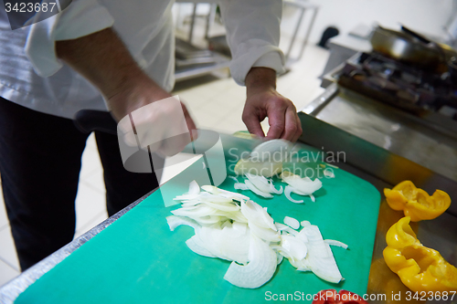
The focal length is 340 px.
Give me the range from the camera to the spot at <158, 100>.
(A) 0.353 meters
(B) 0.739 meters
A
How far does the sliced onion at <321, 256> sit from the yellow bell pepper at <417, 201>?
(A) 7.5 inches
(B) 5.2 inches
A
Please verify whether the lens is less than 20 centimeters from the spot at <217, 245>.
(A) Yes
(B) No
B
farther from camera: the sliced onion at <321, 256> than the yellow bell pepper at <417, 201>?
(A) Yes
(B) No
B
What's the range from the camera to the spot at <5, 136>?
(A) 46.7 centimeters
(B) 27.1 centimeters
A
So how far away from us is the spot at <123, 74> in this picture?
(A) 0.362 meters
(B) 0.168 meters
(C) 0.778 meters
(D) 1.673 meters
A
